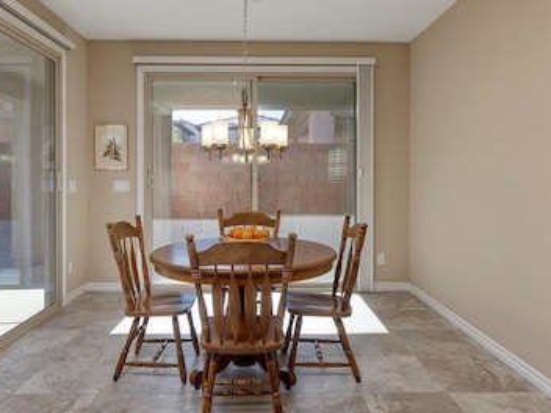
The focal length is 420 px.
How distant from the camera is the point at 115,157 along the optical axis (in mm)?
4295

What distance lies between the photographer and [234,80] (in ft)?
14.5

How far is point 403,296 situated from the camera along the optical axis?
4386mm

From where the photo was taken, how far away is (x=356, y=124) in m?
4.55

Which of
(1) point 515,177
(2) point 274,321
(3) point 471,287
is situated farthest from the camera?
(3) point 471,287

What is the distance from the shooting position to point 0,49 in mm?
2919

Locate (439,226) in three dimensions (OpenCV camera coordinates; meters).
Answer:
(1.47, 0.17, 3.89)

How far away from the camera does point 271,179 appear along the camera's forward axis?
457 cm

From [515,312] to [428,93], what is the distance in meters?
2.19

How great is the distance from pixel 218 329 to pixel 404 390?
1.16 metres

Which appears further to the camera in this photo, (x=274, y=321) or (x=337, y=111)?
(x=337, y=111)

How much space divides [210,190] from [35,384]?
2540mm

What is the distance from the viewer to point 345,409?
2.23 m

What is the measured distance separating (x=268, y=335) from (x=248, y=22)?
2.88 m

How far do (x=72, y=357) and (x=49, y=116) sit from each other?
2.12 metres

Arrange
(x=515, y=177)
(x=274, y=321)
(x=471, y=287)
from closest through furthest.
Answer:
1. (x=274, y=321)
2. (x=515, y=177)
3. (x=471, y=287)

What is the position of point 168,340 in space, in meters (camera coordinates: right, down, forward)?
(-0.75, 0.92, 2.88)

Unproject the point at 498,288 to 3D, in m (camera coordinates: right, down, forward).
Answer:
(1.49, 0.55, 2.91)

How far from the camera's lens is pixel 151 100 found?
4394 millimetres

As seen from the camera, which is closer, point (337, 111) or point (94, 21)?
point (94, 21)

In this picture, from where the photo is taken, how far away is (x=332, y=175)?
4.64 m

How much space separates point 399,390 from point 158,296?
1.60 metres

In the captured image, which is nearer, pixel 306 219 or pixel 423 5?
pixel 423 5
